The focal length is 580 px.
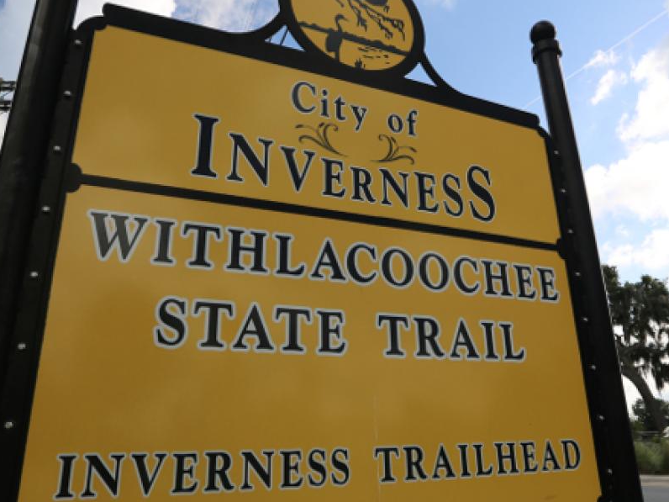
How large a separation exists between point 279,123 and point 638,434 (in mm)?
28402

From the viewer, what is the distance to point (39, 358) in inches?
46.2

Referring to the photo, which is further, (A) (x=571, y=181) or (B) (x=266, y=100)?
(A) (x=571, y=181)

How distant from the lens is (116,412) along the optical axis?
1182 mm

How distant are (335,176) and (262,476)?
796mm

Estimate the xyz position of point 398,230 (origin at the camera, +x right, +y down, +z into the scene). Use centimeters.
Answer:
(18, -6, 162)

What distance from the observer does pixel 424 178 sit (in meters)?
1.75

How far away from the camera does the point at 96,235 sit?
1.29 meters

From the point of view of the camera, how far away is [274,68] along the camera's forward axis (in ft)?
5.51

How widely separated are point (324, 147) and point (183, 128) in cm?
39

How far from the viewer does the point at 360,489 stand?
1.31m

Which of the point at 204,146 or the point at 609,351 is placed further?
the point at 609,351

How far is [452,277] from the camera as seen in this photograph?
1631 millimetres

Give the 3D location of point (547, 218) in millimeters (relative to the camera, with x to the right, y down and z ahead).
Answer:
(709, -109, 1887)

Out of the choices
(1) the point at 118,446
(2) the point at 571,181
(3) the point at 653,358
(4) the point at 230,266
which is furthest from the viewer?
(3) the point at 653,358

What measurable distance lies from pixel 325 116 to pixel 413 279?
540 millimetres

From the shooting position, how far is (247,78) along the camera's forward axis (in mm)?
1629

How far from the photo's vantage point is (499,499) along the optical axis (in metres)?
1.46

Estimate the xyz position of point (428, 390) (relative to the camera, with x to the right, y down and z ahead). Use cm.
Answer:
(24, 35, 146)

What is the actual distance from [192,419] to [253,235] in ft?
1.48

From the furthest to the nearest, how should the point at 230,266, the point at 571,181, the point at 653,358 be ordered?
the point at 653,358
the point at 571,181
the point at 230,266

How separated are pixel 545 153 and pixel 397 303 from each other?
0.90 m

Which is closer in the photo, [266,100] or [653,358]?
[266,100]
